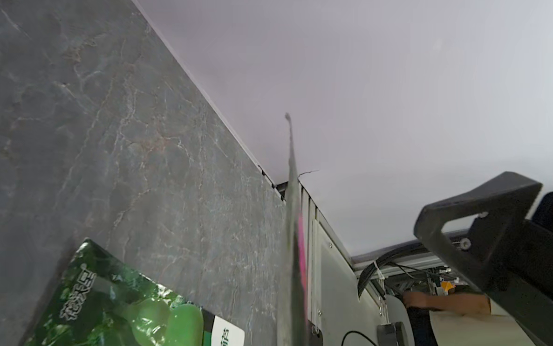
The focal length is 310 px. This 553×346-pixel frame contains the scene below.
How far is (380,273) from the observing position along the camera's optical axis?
0.667 meters

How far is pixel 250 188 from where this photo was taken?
15.60 inches

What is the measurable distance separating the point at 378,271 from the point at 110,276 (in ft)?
1.902

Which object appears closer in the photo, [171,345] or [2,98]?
[2,98]

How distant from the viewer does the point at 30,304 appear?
16.6cm

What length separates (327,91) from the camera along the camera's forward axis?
427mm

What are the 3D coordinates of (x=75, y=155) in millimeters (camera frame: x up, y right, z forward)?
(9, -129, 212)

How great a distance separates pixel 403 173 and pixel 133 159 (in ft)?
1.392

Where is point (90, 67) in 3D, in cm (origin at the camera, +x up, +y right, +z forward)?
(7.1, -13.5, 24.4)

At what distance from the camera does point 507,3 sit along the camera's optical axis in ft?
1.111

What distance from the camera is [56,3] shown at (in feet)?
0.772

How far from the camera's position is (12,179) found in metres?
0.178

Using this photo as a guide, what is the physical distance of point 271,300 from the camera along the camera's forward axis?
36.3 centimetres

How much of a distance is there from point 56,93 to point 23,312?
4.92 inches

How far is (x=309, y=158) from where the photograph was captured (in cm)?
51.2

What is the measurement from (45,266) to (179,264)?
98 millimetres

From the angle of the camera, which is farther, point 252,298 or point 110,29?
point 252,298

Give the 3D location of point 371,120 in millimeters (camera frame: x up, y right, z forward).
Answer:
(70, 140, 455)

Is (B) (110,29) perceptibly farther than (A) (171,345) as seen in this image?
Yes

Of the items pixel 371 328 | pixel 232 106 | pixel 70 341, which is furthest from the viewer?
pixel 371 328

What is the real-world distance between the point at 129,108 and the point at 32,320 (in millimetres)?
156

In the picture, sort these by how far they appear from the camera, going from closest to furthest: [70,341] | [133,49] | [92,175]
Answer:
[70,341]
[92,175]
[133,49]

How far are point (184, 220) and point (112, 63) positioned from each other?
13.1 cm
